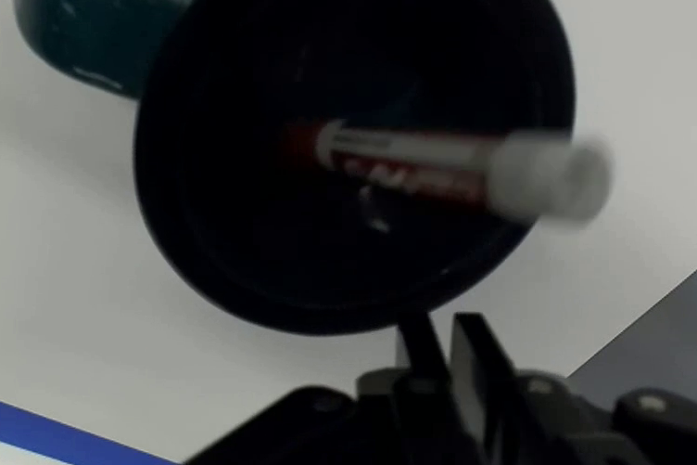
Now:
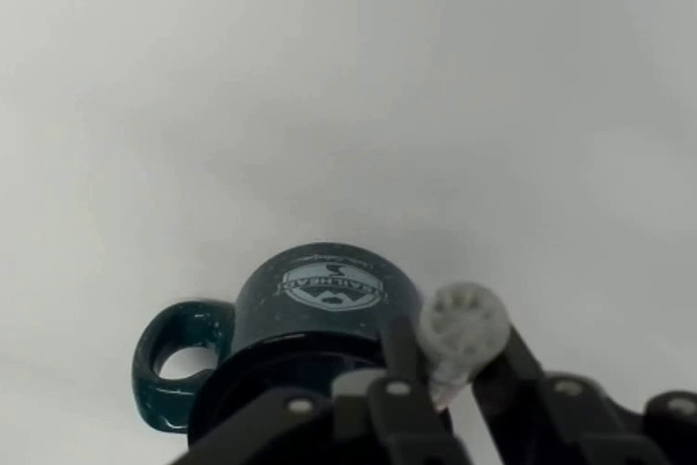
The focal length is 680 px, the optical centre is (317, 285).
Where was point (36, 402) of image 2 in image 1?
out of view
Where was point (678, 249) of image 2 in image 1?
out of view
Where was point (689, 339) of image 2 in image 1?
out of view
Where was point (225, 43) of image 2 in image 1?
out of view
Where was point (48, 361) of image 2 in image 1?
out of view
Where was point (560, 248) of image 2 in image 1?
out of view
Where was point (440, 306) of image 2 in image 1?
moved
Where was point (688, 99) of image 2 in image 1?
out of view
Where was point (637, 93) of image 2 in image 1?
out of view
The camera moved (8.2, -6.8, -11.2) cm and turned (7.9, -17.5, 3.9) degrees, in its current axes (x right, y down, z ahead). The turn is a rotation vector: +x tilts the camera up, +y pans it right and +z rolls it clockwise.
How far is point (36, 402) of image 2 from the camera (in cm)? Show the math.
Same point in image 1: out of view, so can't triangulate
Depth ≈ 37.2 cm
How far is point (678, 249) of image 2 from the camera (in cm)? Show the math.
Same point in image 1: out of view, so can't triangulate
Depth ≈ 31.4 cm
